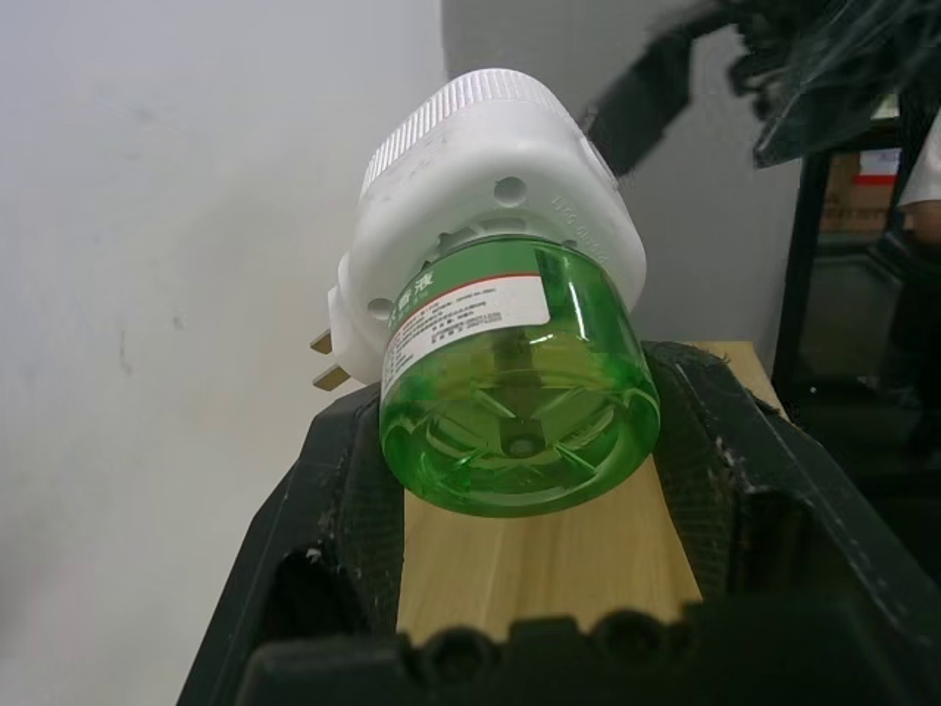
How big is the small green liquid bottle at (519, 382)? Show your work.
True span ≈ 4.4 cm
Endpoints: (519, 237), (519, 515)
Span in pixels = 515 - 237 = 278 px
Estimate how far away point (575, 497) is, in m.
0.091
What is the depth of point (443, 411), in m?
0.079
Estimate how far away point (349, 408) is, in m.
0.091
